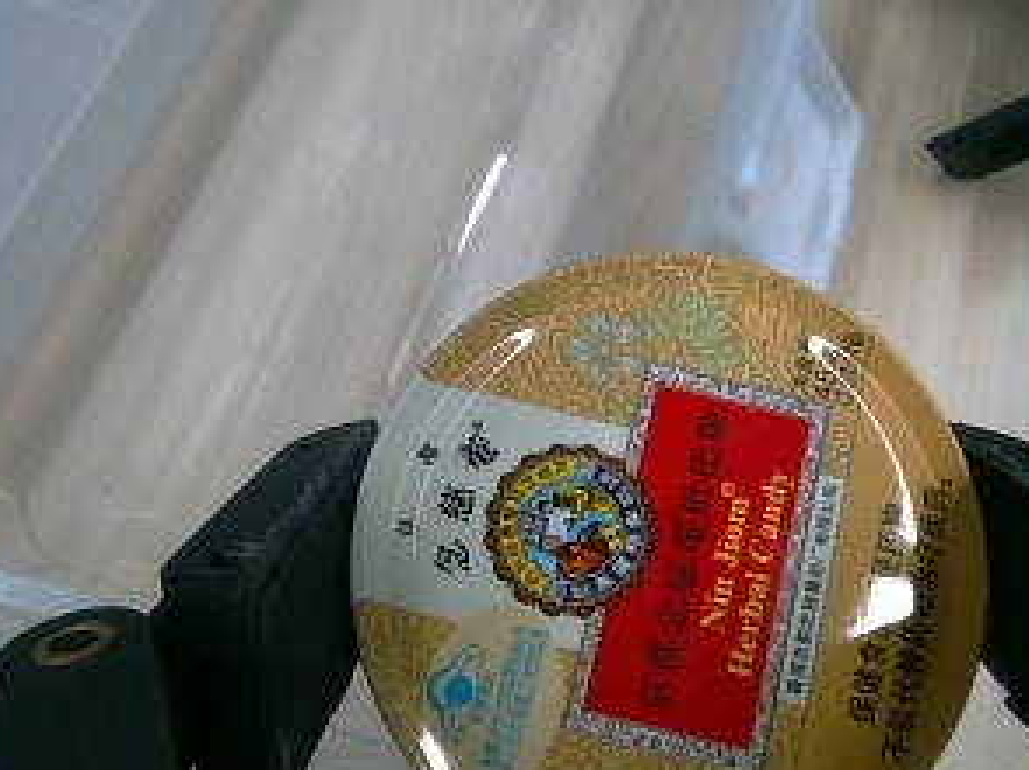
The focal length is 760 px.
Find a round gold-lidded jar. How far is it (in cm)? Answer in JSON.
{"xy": [666, 551], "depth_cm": 8.0}
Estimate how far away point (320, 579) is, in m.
0.077
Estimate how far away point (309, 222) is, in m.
0.268
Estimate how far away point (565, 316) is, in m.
0.084
